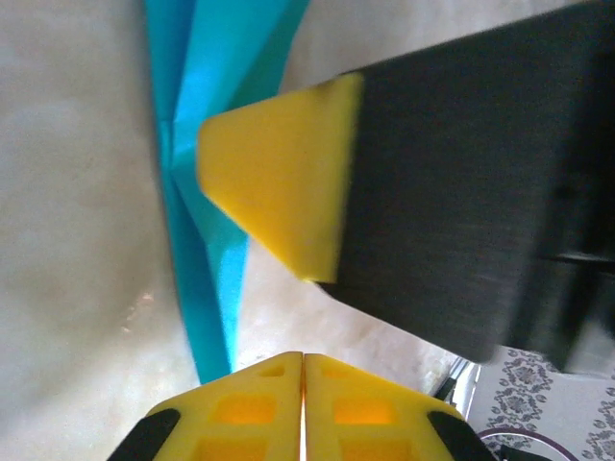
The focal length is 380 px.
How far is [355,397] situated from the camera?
0.230 feet

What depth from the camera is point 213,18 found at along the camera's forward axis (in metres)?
0.086

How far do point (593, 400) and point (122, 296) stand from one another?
0.705 metres

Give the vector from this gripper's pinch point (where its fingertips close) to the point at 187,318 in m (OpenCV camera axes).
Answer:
(-0.033, -0.010, 0.014)

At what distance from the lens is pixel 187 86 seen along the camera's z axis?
0.085 m

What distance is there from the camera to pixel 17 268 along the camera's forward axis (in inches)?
2.84

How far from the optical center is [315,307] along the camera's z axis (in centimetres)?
16.5

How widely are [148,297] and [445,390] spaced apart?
0.426 meters

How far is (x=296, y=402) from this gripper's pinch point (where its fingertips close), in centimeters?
2.8

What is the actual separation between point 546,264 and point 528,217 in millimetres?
19

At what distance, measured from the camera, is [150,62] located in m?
0.082

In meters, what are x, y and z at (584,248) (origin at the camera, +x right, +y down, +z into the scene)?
(0.050, 0.003, 0.066)

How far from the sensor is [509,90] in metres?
0.050

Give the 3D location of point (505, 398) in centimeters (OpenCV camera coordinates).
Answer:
(34.6, 27.8, 63.3)

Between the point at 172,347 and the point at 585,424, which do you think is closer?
the point at 172,347

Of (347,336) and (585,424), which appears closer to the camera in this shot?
(347,336)

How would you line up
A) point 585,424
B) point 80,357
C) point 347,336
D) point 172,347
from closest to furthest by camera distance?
1. point 80,357
2. point 172,347
3. point 347,336
4. point 585,424

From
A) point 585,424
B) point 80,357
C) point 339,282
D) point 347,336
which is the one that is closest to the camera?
point 339,282

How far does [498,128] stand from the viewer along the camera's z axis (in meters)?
0.052

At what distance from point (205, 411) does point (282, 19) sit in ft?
0.325

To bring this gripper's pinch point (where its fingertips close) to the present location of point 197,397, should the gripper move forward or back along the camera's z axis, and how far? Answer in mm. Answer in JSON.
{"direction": "back", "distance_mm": 26}

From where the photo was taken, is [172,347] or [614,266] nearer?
[614,266]

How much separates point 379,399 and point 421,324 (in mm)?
19

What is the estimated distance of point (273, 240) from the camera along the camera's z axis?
0.221 ft

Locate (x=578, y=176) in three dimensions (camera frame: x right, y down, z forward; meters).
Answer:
(0.045, -0.009, 0.061)

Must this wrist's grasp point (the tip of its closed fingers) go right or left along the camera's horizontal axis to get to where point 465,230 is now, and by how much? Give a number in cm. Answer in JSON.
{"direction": "right", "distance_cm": 2.4}

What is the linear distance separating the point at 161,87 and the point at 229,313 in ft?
0.222
